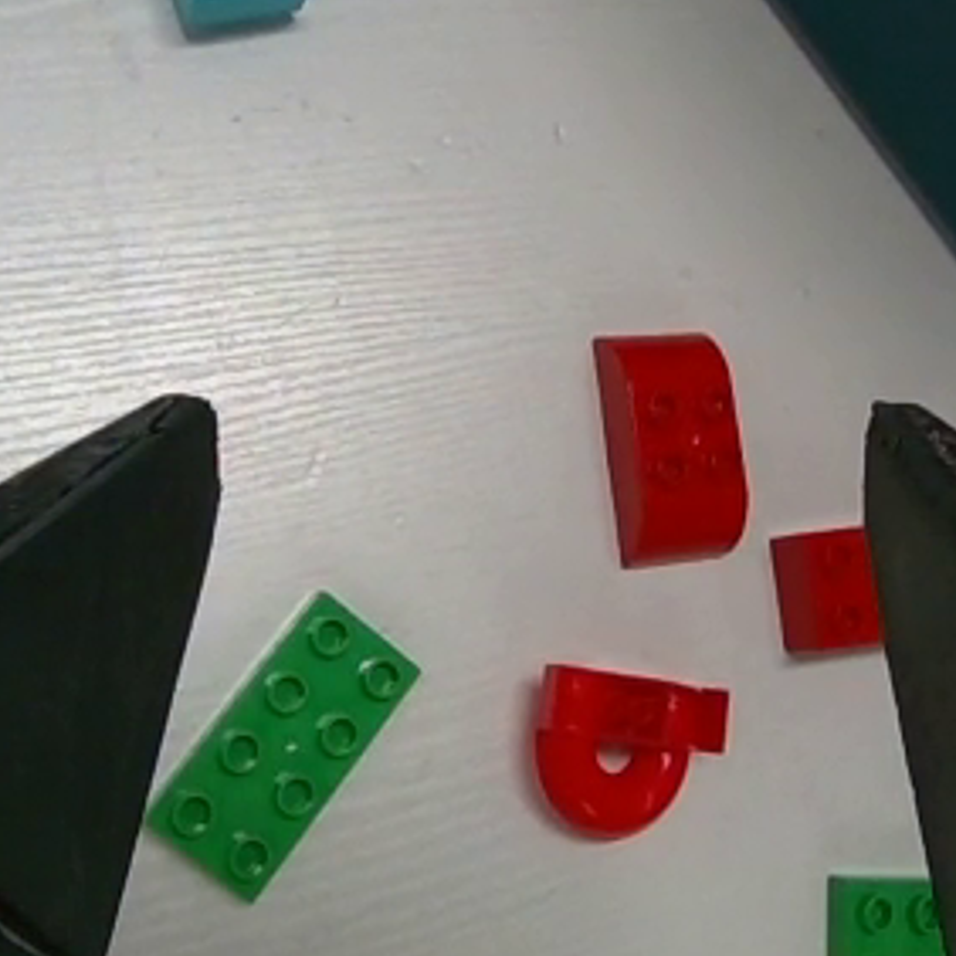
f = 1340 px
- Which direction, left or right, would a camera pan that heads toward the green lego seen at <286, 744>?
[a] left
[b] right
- a
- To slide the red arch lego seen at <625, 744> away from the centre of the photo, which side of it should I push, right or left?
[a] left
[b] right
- a
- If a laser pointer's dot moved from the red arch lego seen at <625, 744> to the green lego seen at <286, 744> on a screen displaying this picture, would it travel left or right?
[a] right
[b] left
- b
